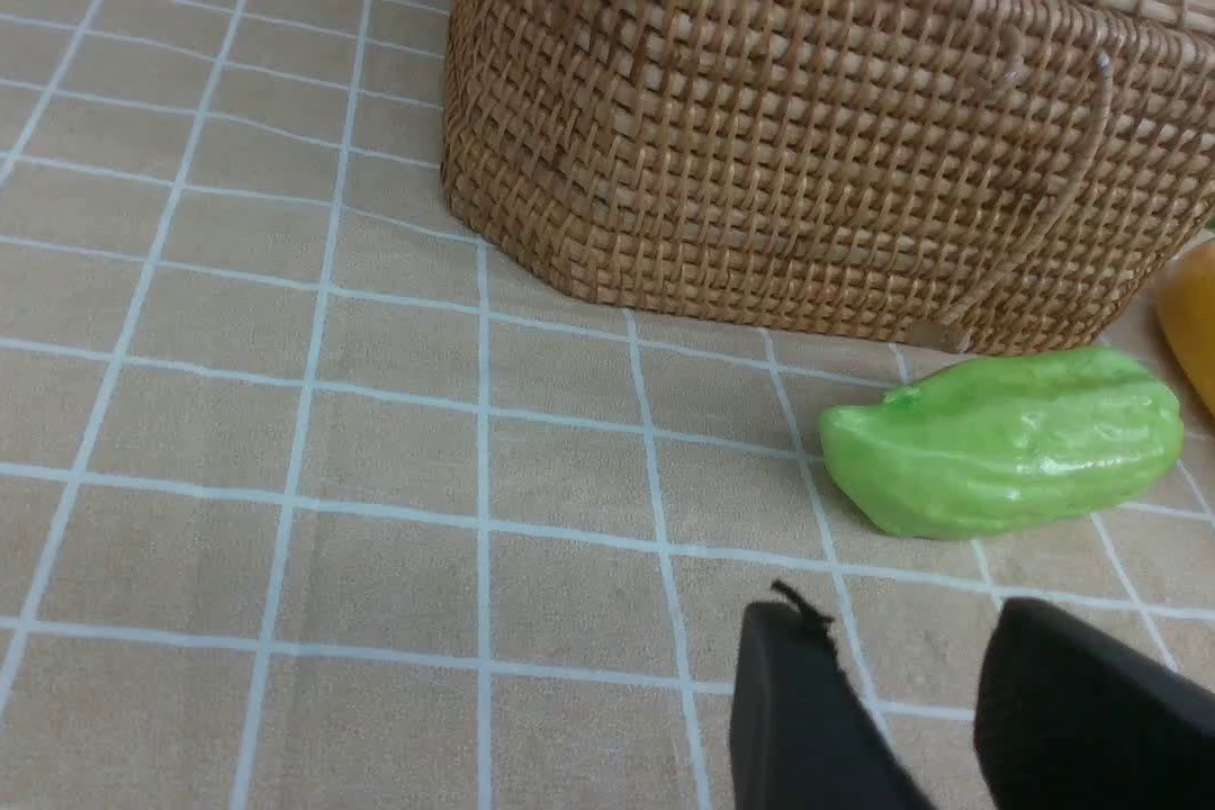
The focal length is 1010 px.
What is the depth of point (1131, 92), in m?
0.28
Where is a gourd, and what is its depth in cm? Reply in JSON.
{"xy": [1017, 442], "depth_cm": 26.6}
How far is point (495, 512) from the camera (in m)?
0.26
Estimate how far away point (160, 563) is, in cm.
22.0
